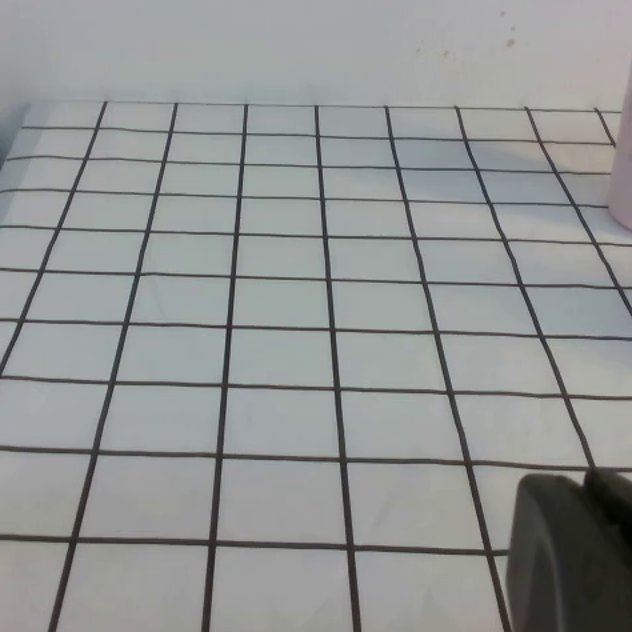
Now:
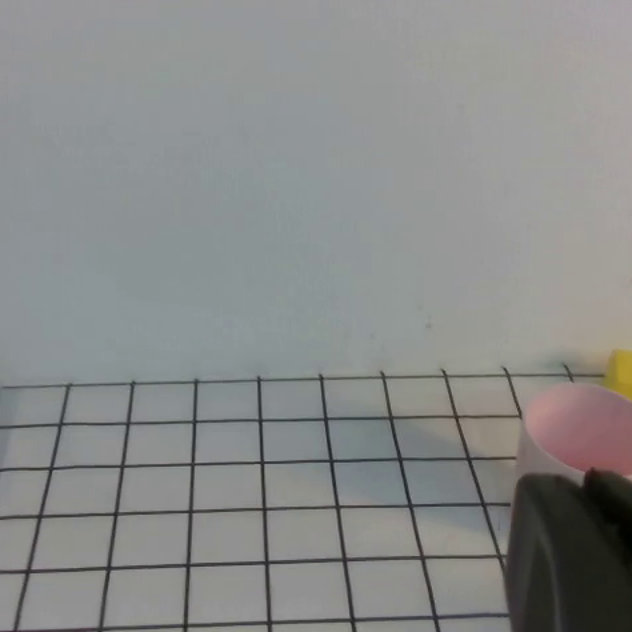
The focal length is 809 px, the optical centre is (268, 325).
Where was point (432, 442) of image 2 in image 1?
[514, 160]
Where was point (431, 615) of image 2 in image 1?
[515, 286]
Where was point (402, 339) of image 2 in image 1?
[482, 56]
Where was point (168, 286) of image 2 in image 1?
out of view
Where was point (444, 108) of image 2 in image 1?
out of view
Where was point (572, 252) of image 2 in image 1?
out of view
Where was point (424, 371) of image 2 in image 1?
[504, 104]
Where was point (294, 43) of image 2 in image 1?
out of view
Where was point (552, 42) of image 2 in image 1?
out of view
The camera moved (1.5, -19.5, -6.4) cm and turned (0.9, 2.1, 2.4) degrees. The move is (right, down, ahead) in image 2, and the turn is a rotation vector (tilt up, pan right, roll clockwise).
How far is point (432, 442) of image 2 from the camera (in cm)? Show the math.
Same point in image 1: (514, 160)
Lens distortion: small
Without the rotation = (514, 160) rotated by (-0.9, -2.1, -2.4) degrees = (475, 165)
Parallax in y = 165 - 442 = -277 px
Pixels from centre = 165 - 325 = -160 px
Depth = (focal length * move down - pixels from centre * move ahead) / parallax = (809 * (-19.5) - (-160) * (-6.4)) / (-277) = (-15775.5 - 1024) / (-277) = -16799.5 / (-277) = 60.6 cm
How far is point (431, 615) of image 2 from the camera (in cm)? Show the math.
Same point in image 1: (515, 286)
Lens distortion: small
Without the rotation = (515, 286) rotated by (-0.9, -2.1, -2.4) degrees = (481, 289)
Parallax in y = 289 - 615 = -326 px
Pixels from centre = 289 - 325 = -36 px
Depth = (focal length * move down - pixels from centre * move ahead) / parallax = (809 * (-19.5) - (-36) * (-6.4)) / (-326) = (-15775.5 - 230.4) / (-326) = -16005.9 / (-326) = 49.1 cm
